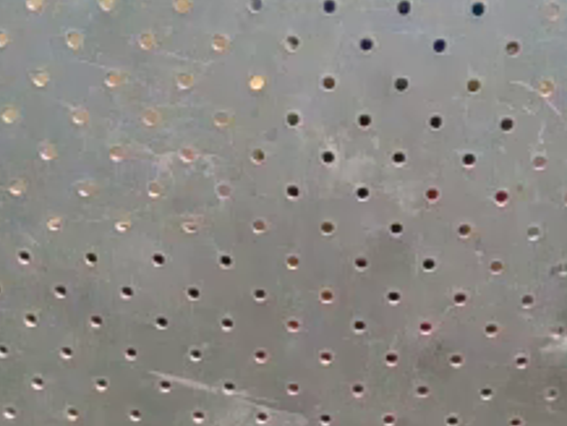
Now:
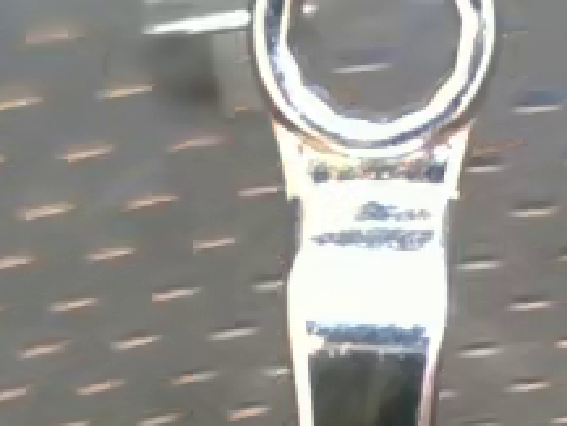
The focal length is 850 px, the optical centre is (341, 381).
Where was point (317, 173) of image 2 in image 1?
moved
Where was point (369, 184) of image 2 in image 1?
out of view
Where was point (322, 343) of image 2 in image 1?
moved
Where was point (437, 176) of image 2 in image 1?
moved
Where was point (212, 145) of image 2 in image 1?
out of view
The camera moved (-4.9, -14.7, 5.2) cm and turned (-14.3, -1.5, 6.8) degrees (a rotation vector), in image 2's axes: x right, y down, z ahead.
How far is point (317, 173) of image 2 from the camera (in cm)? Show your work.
In image 1: it moved, so can't triangulate
Estimated depth ≈ 8.5 cm
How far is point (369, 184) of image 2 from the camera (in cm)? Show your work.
In image 1: out of view, so can't triangulate
Estimated depth ≈ 8.3 cm
